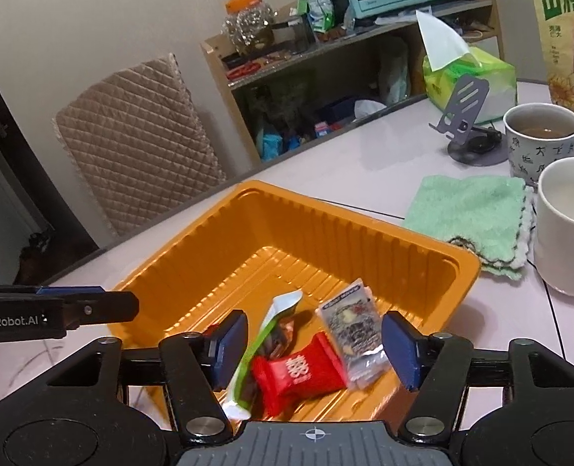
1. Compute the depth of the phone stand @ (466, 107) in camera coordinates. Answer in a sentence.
The distance between the lens and the phone stand @ (466, 107) is 15.1 in.
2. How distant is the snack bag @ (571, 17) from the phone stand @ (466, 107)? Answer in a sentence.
The direct distance between the phone stand @ (466, 107) and the snack bag @ (571, 17) works out to 7.5 in.
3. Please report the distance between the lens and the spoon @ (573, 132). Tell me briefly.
From the lens, the spoon @ (573, 132) is about 10.7 in away.
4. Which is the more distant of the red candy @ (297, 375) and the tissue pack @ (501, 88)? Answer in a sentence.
Comparing how far the red candy @ (297, 375) and the tissue pack @ (501, 88) are from the camera, the farther is the tissue pack.
